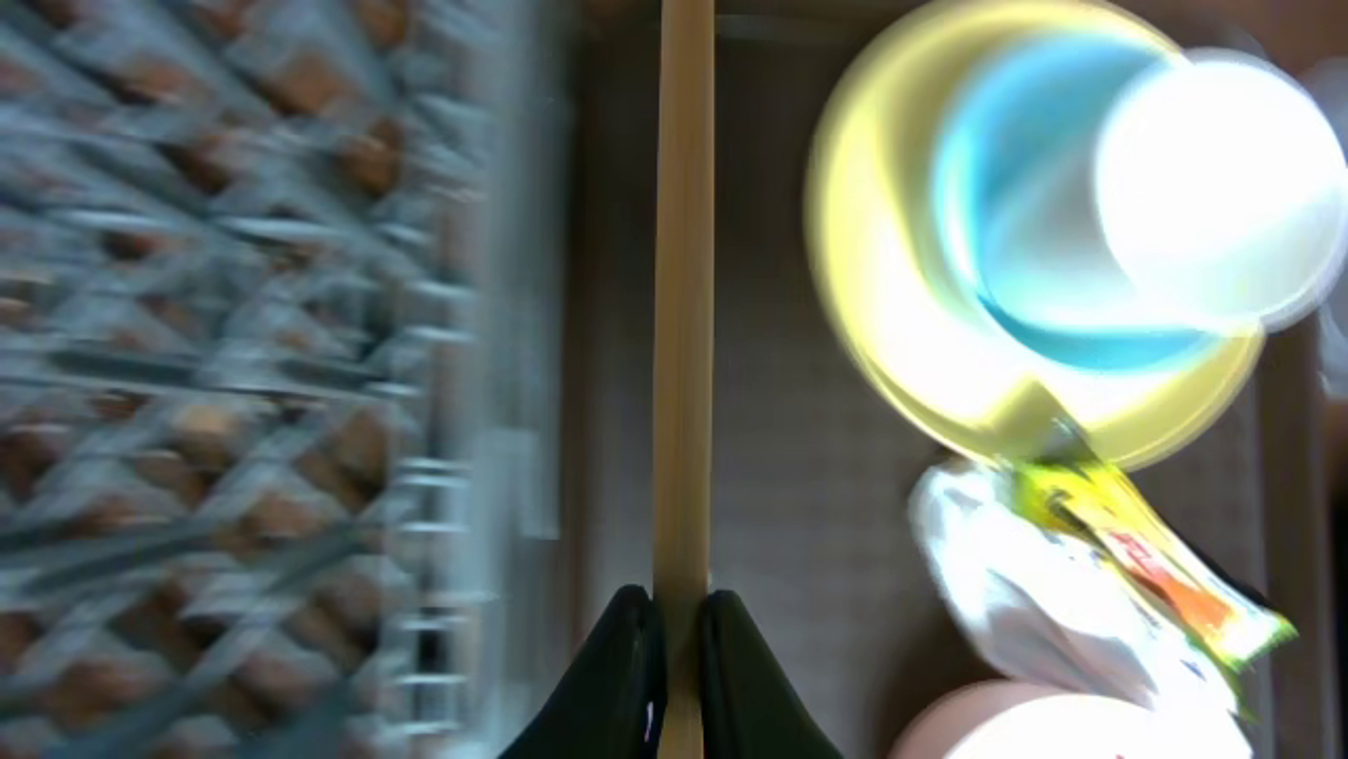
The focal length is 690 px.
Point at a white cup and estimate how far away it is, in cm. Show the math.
Location: (1172, 228)
Edge pixels: (1163, 66), (1163, 327)
Size in the image = 327 - 66 = 261 px
True size ~ 7.1 cm
Depth = focal length * true size / size in the image = 690 * 7.1 / 261 = 18.8 cm
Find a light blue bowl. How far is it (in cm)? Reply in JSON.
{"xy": [1033, 106], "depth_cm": 23.7}
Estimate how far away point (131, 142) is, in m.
0.23
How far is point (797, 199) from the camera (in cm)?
26.7
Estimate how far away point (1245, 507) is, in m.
0.28
